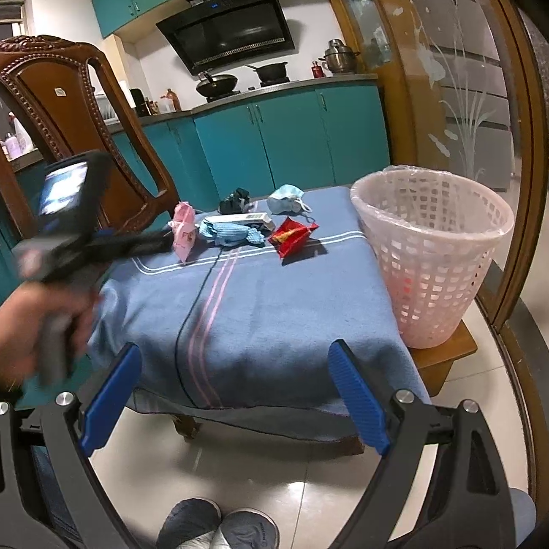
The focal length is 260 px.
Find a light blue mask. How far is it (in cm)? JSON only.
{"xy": [286, 199], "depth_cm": 46.7}
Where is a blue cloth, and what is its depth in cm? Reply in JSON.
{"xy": [262, 327], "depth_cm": 27.2}
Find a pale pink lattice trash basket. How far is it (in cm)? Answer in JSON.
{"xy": [450, 254], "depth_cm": 23.2}
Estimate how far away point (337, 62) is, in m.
1.357
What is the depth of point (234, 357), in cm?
26.0
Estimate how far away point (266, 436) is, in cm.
53.7
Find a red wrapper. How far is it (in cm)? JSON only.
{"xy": [290, 237], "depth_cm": 34.9}
